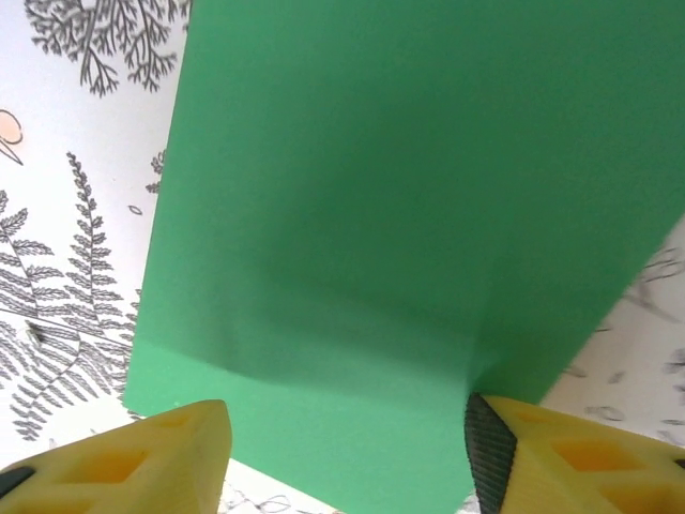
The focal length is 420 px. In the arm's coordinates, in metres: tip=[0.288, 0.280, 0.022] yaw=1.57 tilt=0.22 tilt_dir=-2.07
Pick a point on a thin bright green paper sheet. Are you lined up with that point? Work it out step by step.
Thin bright green paper sheet: at (417, 192)
Spot straight below the gripper: (357, 390)
Error right in the picture ~ 0.013 m
Error up in the picture ~ 0.049 m
Picture right, in the arm's axes = (cos(yaw), sin(yaw)) = (cos(1.57), sin(1.57)) = (0.001, 1.000)
Picture up, in the arm's axes = (-sin(yaw), cos(yaw)) = (-1.000, 0.001)
Move = error right * picture right + error up * picture up = 0.013 * (0.001, 1.000) + 0.049 * (-1.000, 0.001) = (-0.049, 0.013) m
Target = tip + move = (0.288, 0.280) + (-0.049, 0.013) = (0.239, 0.293) m
Length of the move = sqrt((-0.049)**2 + 0.013**2) = 0.051 m
Lined up (within 0.02 m)? 0.051 >= 0.02, so no
